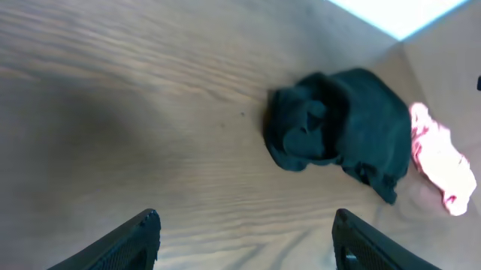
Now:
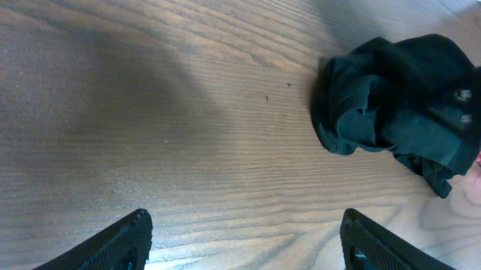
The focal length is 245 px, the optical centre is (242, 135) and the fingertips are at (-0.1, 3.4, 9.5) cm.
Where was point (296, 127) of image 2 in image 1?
[252, 149]
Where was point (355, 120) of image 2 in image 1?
[302, 138]
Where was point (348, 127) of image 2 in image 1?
[295, 145]
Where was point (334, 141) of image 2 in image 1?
[286, 159]
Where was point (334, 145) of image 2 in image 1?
[286, 162]
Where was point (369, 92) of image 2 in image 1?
[308, 115]
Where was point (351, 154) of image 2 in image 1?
[303, 170]
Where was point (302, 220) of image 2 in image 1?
[263, 232]
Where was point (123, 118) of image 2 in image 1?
[94, 149]
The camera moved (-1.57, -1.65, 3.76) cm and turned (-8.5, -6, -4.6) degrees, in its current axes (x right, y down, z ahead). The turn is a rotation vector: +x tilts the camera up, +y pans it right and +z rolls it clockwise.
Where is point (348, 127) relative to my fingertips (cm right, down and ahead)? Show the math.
In image 1: (295, 145)
Lens distortion: small
Without the rotation = (295, 145) rotated by (8.5, 6, 4.6) degrees = (323, 114)
Shift in x = 323 - 348 = -25 px
Pixels from centre = 323 - 242 = 81 px
Depth = (focal length * move right - pixels from centre * move ahead) / shift = (245 * (-1.57) - 81 * 3.76) / (-25) = (-384.65 - 304.56) / (-25) = -689.21 / (-25) = 27.6 cm
Right of the camera = (x - centre x) * depth / focal length = (348 - 242) * 27.6 / 245 = 11.9 cm
Down from the camera = (y - centre y) * depth / focal length = (127 - 135) * 27.6 / 245 = -0.9 cm
From the fingertips = (right, down, depth) - fingertips = (11.9, -0.9, 27.6) - (-0.1, 3.4, 9.5) = (12.0, -4.3, 18.1) cm
If I closed now, would that point be between the fingertips? no
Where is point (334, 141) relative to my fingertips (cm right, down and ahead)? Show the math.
In image 1: (286, 159)
Lens distortion: small
Without the rotation = (286, 159) rotated by (8.5, 6, 4.6) degrees = (312, 127)
Shift in x = 312 - 334 = -22 px
Pixels from centre = 312 - 242 = 70 px
Depth = (focal length * move right - pixels from centre * move ahead) / shift = (245 * (-1.57) - 70 * 3.76) / (-22) = (-384.65 - 263.2) / (-22) = -647.85 / (-22) = 29.4 cm
Right of the camera = (x - centre x) * depth / focal length = (334 - 242) * 29.4 / 245 = 11.0 cm
Down from the camera = (y - centre y) * depth / focal length = (141 - 135) * 29.4 / 245 = 0.7 cm
From the fingertips = (right, down, depth) - fingertips = (11.0, 0.7, 29.4) - (-0.1, 3.4, 9.5) = (11.1, -2.7, 19.9) cm
If I closed now, would that point be between the fingertips? no
